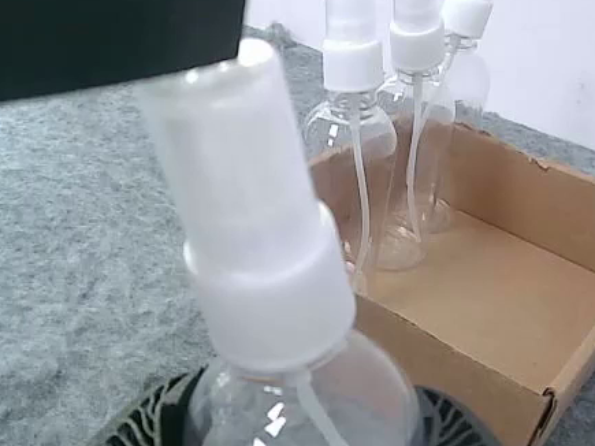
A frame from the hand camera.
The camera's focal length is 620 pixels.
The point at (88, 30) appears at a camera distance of 64 millimeters.
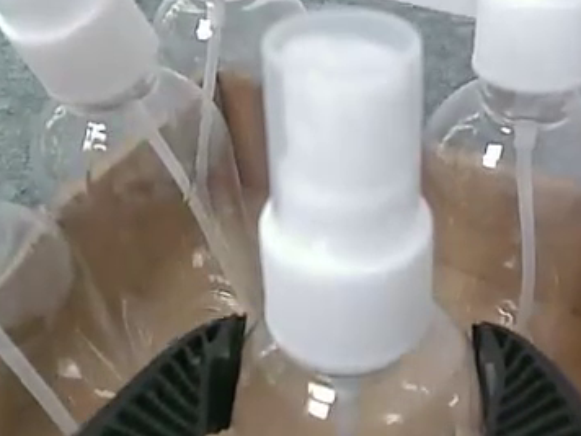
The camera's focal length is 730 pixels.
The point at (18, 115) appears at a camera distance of 307 millimeters.
